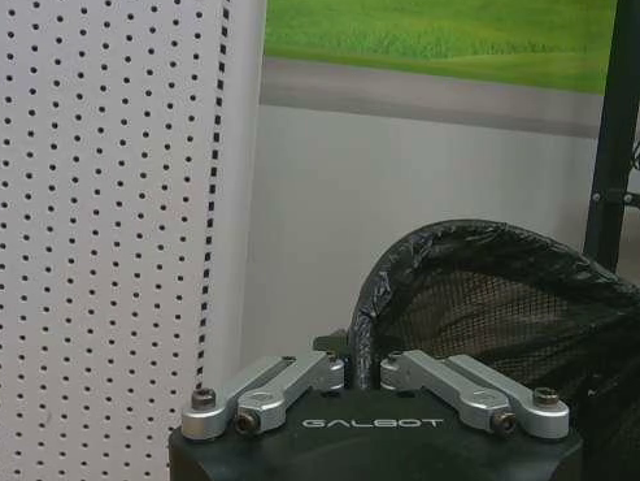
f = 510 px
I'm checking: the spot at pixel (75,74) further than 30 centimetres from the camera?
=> Yes.
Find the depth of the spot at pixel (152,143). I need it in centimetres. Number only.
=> 39.5
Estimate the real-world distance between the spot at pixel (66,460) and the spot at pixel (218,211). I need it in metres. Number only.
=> 0.237
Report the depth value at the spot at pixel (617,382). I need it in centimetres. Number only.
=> 28.7
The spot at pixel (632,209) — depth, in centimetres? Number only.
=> 99.5
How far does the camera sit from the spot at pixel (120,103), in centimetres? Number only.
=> 38.9
